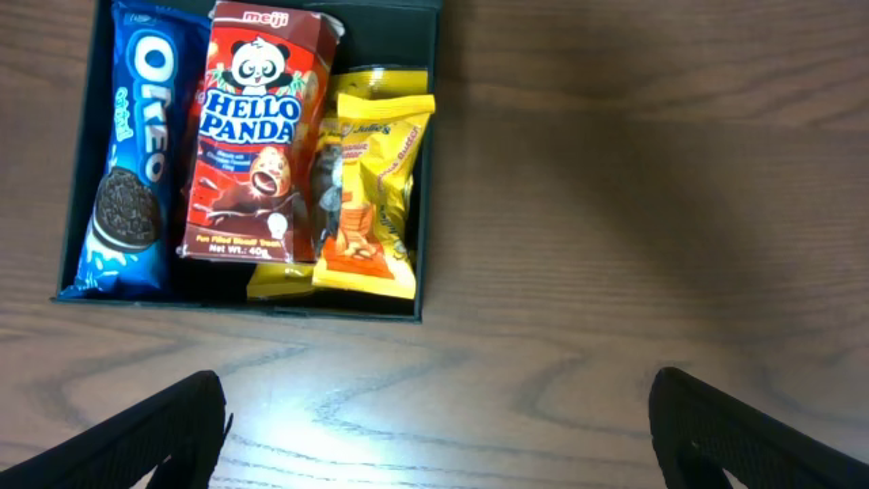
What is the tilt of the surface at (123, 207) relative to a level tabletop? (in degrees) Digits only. 13
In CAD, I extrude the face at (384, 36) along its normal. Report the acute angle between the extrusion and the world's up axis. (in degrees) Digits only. 88
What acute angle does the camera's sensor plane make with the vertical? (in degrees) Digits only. 85
